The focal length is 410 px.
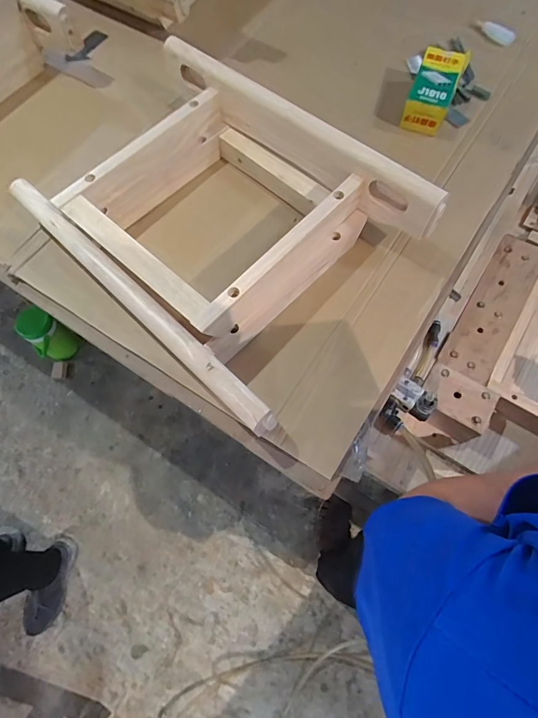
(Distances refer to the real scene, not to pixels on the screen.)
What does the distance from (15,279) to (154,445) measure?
3.310ft

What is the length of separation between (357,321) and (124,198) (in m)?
0.37

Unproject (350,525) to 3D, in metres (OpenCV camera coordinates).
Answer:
(0.265, 0.541, 1.320)

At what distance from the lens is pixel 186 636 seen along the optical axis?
4.113ft

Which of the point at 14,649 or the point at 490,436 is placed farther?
the point at 14,649

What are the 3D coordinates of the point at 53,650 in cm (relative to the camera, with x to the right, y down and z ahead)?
(-65.8, 88.9, 124.0)

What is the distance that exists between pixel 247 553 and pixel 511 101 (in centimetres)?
133.9

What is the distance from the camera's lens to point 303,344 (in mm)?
522

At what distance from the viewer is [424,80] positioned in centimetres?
63.5

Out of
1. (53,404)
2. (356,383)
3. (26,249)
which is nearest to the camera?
(356,383)

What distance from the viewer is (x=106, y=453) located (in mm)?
1464

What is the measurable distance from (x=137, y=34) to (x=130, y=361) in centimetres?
67.7

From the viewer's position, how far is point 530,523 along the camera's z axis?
247 millimetres

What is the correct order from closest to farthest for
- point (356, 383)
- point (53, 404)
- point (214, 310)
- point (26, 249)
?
1. point (214, 310)
2. point (356, 383)
3. point (26, 249)
4. point (53, 404)

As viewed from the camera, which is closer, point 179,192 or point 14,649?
point 179,192

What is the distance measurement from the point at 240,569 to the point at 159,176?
46.85 inches

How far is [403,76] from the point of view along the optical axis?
28.26 inches

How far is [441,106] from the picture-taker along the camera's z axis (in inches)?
24.53

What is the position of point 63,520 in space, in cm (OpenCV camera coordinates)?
(-70.1, 54.9, 138.7)

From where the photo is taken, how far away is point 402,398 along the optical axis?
1.859 ft

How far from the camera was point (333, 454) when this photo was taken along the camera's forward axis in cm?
48.5

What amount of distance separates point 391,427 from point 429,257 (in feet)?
0.81

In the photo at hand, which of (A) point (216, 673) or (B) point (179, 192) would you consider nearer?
(B) point (179, 192)
